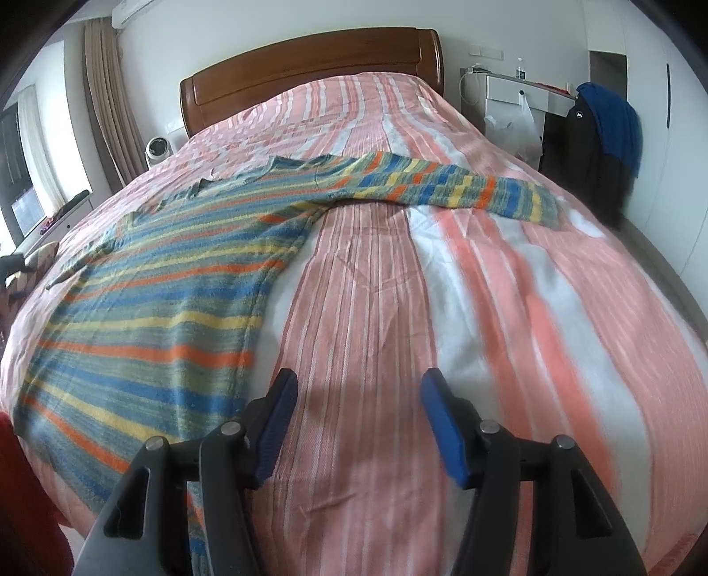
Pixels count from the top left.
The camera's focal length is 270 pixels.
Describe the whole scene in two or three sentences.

A bedroom is seen from a gripper's camera, with a multicoloured striped top laid out on a bed with a pink and white striped cover. The bed has a brown headboard against a pale wall. Curtains are on the left, and a desk and dark and blue clothing are on the right.

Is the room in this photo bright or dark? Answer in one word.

Bright

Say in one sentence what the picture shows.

A striped long-sleeved garment lies spread out on a bed, with two dark gripper fingers in the foreground.

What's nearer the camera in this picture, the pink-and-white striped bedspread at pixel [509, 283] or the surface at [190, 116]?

the pink-and-white striped bedspread at pixel [509, 283]

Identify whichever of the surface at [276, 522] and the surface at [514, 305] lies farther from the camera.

I'd go with the surface at [514, 305].

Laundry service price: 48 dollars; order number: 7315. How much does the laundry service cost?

The laundry service costs 48 dollars.

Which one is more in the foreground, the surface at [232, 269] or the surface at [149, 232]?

It looks like the surface at [232, 269] is nearer.

